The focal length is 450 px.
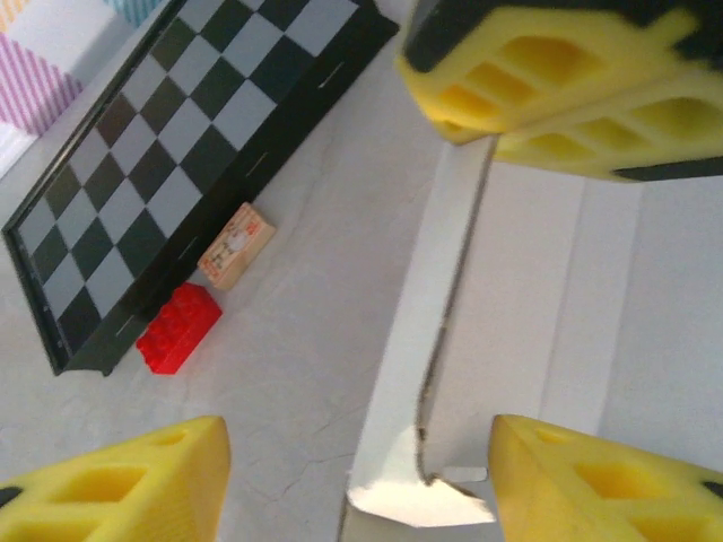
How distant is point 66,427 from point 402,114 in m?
0.374

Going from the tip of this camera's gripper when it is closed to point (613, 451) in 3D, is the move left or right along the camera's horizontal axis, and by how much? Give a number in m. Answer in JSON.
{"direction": "right", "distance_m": 0.042}

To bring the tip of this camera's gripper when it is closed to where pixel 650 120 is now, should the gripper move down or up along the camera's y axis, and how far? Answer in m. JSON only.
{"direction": "up", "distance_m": 0.055}

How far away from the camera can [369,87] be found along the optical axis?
310 mm

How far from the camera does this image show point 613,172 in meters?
0.077

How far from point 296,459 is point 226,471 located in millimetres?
193

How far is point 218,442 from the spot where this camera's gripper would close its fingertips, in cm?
2.8

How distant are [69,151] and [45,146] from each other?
147 mm

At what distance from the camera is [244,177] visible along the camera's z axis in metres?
0.312

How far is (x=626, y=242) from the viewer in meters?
0.219

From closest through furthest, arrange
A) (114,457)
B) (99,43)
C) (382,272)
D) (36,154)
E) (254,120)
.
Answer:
(114,457) < (382,272) < (254,120) < (99,43) < (36,154)

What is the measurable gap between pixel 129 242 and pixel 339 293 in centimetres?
16.5

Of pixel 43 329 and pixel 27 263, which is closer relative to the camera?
pixel 43 329

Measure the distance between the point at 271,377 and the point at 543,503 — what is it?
242 mm

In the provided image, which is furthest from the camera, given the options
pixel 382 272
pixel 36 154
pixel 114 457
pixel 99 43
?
pixel 36 154

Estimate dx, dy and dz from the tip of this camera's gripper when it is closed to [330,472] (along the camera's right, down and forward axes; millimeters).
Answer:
(-15, 83, 168)

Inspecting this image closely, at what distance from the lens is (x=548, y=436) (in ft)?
0.261

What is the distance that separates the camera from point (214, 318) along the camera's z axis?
0.322m

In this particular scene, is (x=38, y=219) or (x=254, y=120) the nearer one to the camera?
(x=254, y=120)

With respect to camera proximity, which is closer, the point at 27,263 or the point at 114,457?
the point at 114,457

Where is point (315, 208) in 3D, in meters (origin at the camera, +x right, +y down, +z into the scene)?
(-0.027, -0.044, 0.308)

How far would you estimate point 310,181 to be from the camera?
12.41 inches

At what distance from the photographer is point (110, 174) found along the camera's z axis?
0.355 m

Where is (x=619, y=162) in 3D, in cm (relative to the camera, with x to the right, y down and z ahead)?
(4.4, -1.8, 7.3)

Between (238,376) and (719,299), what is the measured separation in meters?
0.273

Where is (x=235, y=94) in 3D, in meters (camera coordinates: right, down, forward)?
(-0.084, -0.125, 0.310)

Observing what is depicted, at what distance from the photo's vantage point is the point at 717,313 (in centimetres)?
19.7
